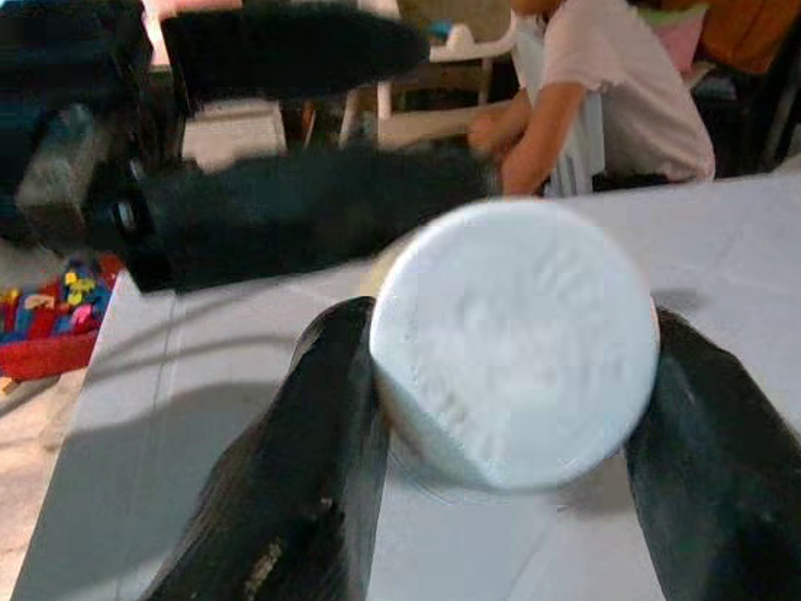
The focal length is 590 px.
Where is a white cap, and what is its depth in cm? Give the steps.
Position in the image: (511, 341)
Edges: (514, 199), (514, 491)
Span in pixels = 491 - 199 = 292 px
Physical span ≈ 4.0 cm
Depth = focal length * physical span / span in pixels = 590 * 4.0 / 292 = 8.1 cm
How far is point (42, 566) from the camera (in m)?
0.201
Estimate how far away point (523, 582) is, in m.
0.191
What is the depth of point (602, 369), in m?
0.078
